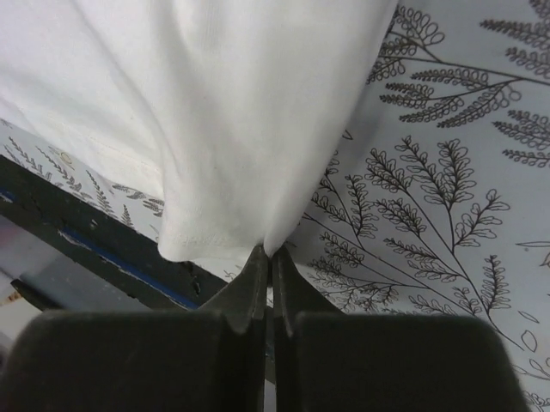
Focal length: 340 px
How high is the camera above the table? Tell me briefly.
It's 84 millimetres up.
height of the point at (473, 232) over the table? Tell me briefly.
It's 0 millimetres up.
